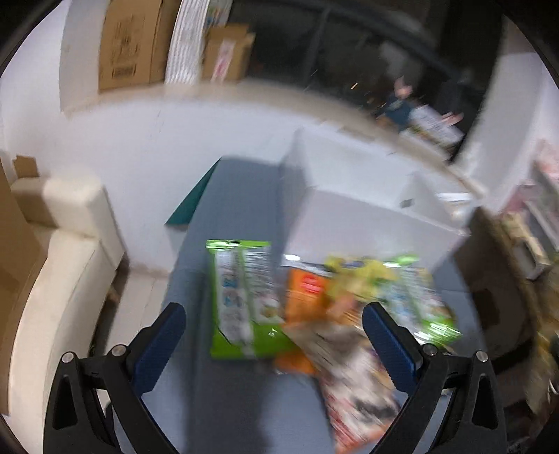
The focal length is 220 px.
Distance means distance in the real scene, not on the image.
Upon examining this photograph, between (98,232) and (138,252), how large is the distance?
225mm

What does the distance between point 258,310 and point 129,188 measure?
0.547 m

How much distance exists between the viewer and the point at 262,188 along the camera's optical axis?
1.278 ft

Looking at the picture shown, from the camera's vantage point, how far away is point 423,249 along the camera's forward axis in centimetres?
26.8

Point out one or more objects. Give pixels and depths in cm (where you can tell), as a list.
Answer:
- cream sofa [63,244]
- yellow-green packet [367,276]: 21.4 cm
- orange packet [304,290]: 24.7 cm
- white box [367,224]: 23.3 cm
- red-and-white packet [360,391]: 13.4 cm
- green packet [241,297]: 22.3 cm

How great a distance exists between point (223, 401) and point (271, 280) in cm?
15.0

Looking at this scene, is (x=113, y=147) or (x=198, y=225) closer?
(x=198, y=225)

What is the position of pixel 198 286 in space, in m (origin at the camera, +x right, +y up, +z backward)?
(-0.088, -0.051, -0.234)

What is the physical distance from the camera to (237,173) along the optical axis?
1.335ft

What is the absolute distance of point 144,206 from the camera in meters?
0.553

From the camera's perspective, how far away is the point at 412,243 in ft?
0.844

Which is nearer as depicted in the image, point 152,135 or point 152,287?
point 152,135

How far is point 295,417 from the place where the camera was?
0.519 ft

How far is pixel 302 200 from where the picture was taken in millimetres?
224

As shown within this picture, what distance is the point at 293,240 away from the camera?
0.842ft

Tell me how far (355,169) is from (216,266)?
324mm

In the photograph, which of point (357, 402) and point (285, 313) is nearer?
point (357, 402)

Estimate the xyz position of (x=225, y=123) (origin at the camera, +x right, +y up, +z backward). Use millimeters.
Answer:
(-105, 247, -392)
